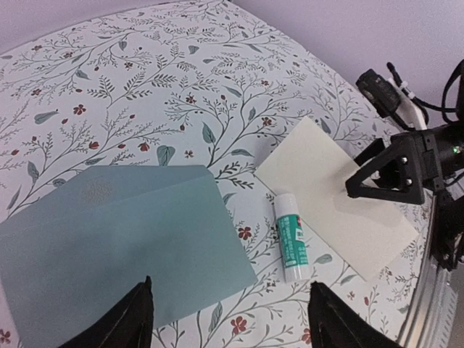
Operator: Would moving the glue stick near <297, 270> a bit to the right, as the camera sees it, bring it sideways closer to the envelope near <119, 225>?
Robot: no
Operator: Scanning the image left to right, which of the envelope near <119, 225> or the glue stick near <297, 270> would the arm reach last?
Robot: the glue stick
